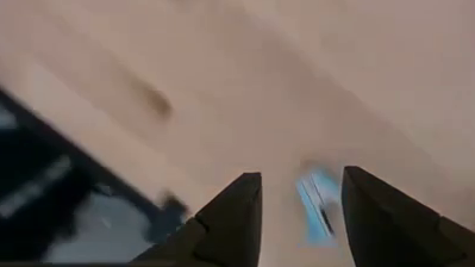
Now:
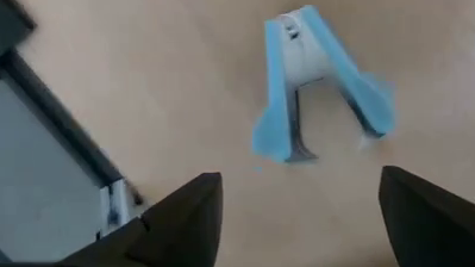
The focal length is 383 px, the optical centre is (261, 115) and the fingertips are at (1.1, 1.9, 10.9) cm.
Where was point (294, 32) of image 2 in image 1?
[310, 185]
